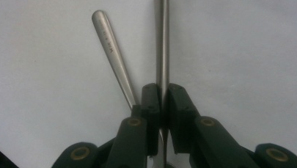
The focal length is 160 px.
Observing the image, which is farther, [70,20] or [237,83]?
[70,20]

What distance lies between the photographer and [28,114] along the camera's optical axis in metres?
0.144

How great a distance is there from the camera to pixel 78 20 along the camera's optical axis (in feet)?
0.449

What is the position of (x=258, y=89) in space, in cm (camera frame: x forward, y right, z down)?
(11.5, 8.1, 0.4)

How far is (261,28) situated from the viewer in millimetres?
115

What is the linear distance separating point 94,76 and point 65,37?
4.4cm

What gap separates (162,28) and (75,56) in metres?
0.084

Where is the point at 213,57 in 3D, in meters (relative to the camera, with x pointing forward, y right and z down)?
(0.120, 0.049, -0.020)

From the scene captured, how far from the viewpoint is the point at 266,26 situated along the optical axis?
11.5 cm

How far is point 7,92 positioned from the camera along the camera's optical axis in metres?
0.147

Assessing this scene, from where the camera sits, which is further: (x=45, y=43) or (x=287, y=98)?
(x=45, y=43)

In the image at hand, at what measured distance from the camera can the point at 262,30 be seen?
0.115m

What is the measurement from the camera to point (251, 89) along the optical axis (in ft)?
0.381

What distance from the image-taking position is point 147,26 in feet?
0.420

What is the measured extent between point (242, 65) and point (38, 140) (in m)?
0.182

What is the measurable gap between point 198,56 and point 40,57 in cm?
13.6
